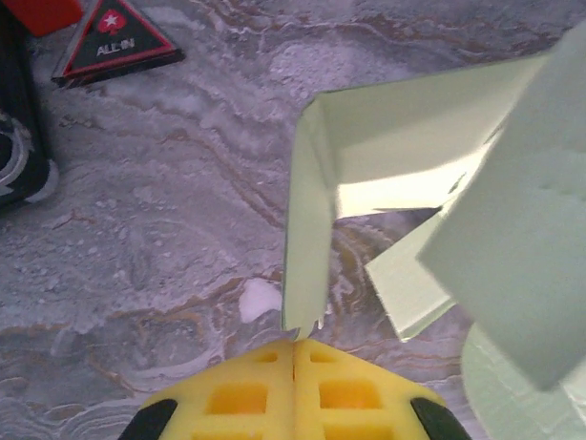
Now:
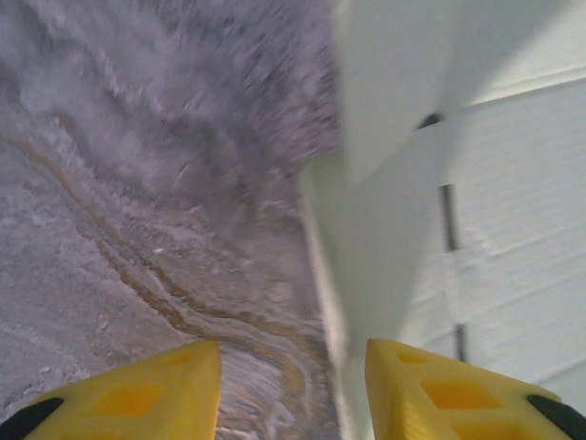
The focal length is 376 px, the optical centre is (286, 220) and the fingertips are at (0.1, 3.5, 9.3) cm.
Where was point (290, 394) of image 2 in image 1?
[348, 269]
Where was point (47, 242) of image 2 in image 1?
[208, 183]
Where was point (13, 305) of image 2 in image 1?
[192, 214]
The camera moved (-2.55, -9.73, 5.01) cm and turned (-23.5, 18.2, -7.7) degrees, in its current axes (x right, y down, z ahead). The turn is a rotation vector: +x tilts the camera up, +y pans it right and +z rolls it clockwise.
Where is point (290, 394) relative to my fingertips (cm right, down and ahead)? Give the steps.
Match in image 1: (348, 269)
Lens distortion: small
Corrected for the turn = (348, 269) rotated by (23.5, -18.2, 7.7) degrees = (230, 111)
Disparity in y = 111 - 394 = -283 px
Pixels from centre = 111 - 220 = -109 px
Depth = (focal length * move down - pixels from centre * move ahead) / disparity = (376 * (-9.73) - (-109) * 5.01) / (-283) = (-3658.48 - (-546.09)) / (-283) = -3112.39 / (-283) = 11.0 cm
Right of the camera = (x - centre x) * depth / focal length = (290 - 286) * 11.0 / 376 = 0.1 cm
Down from the camera = (y - centre y) * depth / focal length = (394 - 220) * 11.0 / 376 = 5.1 cm
Offset = (right, down, depth) - fingertips = (0.1, 5.1, 11.0) - (0.1, 3.5, 9.3) = (0.0, 1.6, 1.7) cm
Between the fingers? no
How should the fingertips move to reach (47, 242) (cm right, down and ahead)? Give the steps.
Match in image 1: (208, 183)
Lens distortion: small
Corrected for the turn = (208, 183) rotated by (23.5, -18.2, 7.7) degrees = (63, -33)
Disparity in y = -33 - 242 = -275 px
Pixels from centre = -33 - 220 = -253 px
Depth = (focal length * move down - pixels from centre * move ahead) / disparity = (376 * (-9.73) - (-253) * 5.01) / (-275) = (-3658.48 - (-1267.53)) / (-275) = -2390.95 / (-275) = 8.7 cm
Right of the camera = (x - centre x) * depth / focal length = (47 - 286) * 8.7 / 376 = -5.5 cm
Down from the camera = (y - centre y) * depth / focal length = (242 - 220) * 8.7 / 376 = 0.5 cm
Offset = (right, down, depth) - fingertips = (-5.5, 0.5, 8.7) - (0.1, 3.5, 9.3) = (-5.6, -3.0, -0.6) cm
Between the fingers? no
